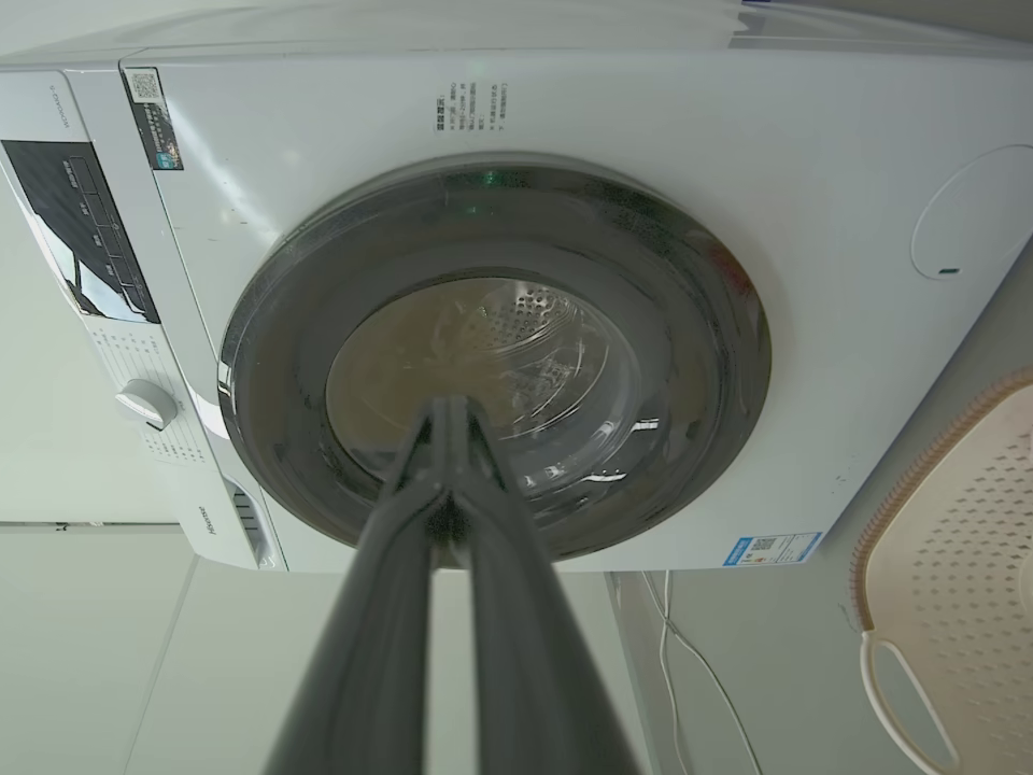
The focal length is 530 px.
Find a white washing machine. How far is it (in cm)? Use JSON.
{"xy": [649, 222], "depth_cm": 35.9}
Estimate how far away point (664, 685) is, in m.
1.270
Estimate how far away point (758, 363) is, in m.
0.439
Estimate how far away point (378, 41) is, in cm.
35.2
